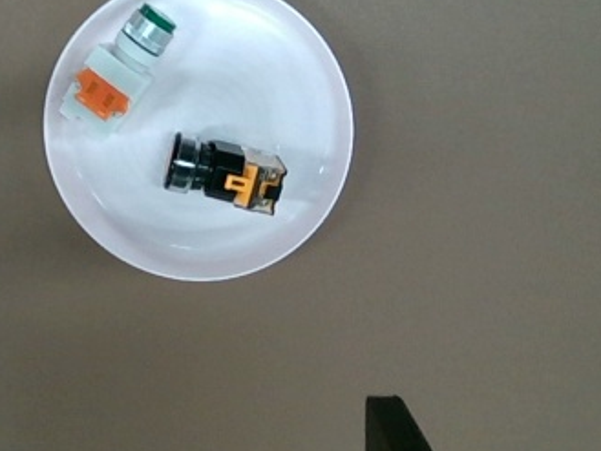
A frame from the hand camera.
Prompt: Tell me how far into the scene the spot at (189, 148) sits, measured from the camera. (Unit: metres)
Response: The camera is 0.399 m from the spot at (189, 148).

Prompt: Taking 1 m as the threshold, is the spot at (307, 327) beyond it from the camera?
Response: nope

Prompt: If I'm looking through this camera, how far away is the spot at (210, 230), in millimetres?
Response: Its depth is about 446 mm.

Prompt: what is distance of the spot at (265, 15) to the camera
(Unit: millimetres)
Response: 403 mm from the camera.

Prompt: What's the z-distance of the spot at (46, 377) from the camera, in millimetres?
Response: I'd estimate 474 mm.

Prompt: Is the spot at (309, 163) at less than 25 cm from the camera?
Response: nope

